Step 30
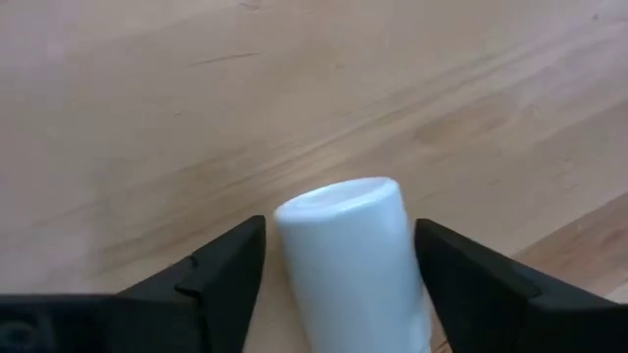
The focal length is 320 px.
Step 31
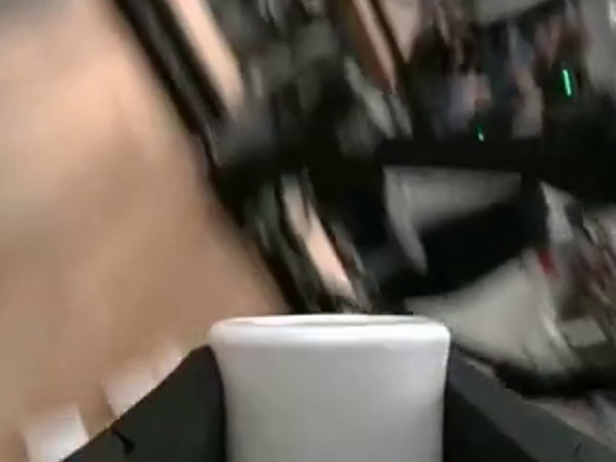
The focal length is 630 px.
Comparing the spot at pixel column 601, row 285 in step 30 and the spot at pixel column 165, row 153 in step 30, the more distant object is the spot at pixel column 601, row 285 in step 30.
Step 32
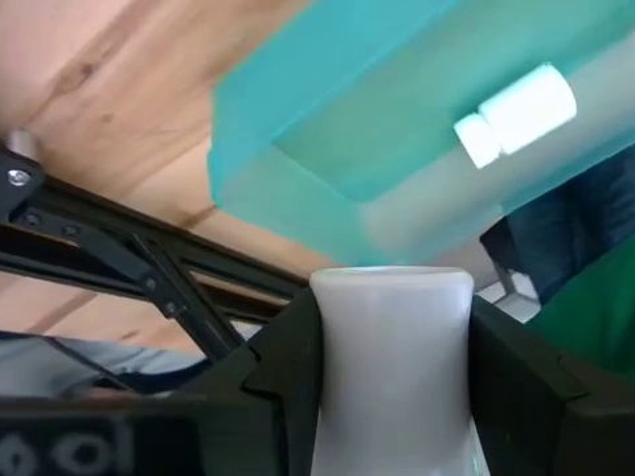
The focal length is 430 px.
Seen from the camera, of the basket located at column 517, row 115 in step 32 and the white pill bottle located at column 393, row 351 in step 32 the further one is the basket.
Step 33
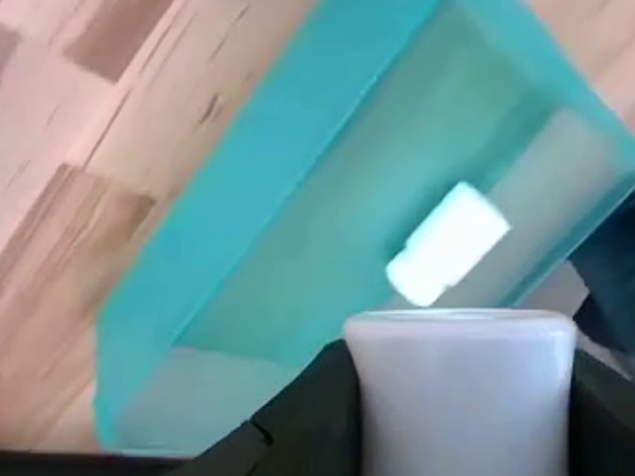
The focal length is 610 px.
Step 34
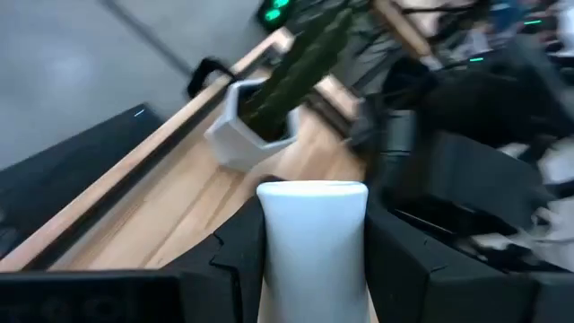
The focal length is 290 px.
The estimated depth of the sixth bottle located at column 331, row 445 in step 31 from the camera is 0.09m.
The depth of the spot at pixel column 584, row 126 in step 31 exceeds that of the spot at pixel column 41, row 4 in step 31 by 0.13m.
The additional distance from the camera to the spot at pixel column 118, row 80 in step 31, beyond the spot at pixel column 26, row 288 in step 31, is 0.17m.
